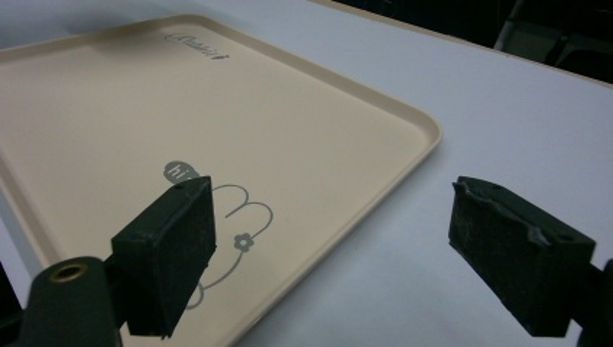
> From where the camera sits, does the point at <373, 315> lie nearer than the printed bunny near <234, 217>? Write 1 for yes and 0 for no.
1
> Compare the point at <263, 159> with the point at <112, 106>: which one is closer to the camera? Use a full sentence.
In this photo, of the point at <263, 159> and the point at <112, 106>, the one closer to the camera is the point at <263, 159>.
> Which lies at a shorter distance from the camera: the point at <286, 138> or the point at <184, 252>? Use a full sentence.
The point at <286, 138> and the point at <184, 252> differ in depth, and the closer of them is the point at <184, 252>.
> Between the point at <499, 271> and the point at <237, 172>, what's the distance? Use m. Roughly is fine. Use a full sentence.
The direct distance between the point at <499, 271> and the point at <237, 172> works out to 0.17 meters.
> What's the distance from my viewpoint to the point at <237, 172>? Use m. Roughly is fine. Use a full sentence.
Seen from the camera, the point at <237, 172> lies at a depth of 0.22 meters.
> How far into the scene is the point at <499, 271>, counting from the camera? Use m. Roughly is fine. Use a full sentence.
In camera coordinates, the point at <499, 271> has a depth of 0.08 meters.
